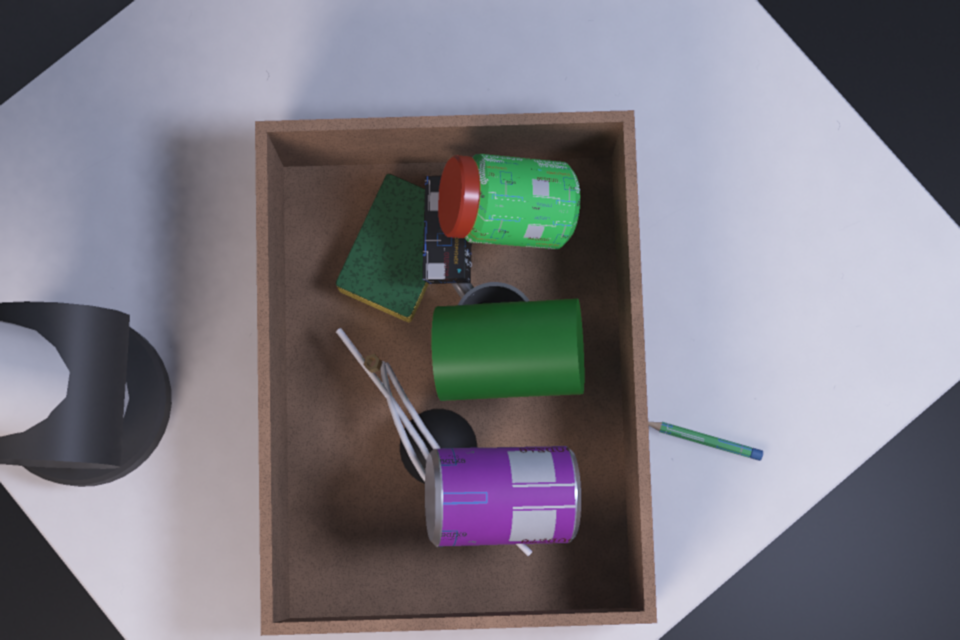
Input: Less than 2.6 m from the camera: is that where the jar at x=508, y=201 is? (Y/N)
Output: Y
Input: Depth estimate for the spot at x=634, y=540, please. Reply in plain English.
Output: Measured from the camera, the spot at x=634, y=540 is 1.34 m away.
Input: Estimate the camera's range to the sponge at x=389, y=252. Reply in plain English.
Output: In this image, the depth of the sponge at x=389, y=252 is roughly 1.39 m.
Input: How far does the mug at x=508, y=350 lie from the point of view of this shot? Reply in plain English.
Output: From the viewpoint of this photo, the mug at x=508, y=350 is 1.26 m away.
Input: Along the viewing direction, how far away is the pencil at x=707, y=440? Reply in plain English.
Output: The camera is separated from the pencil at x=707, y=440 by 1.40 m.
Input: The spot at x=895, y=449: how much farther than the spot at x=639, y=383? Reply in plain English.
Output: Along the optical axis, the spot at x=895, y=449 is offset behind the spot at x=639, y=383 by 0.85 m.
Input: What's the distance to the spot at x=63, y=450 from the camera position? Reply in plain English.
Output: The depth of the spot at x=63, y=450 is 1.25 m.
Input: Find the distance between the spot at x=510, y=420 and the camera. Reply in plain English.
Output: In camera coordinates, the spot at x=510, y=420 has a depth of 1.41 m.
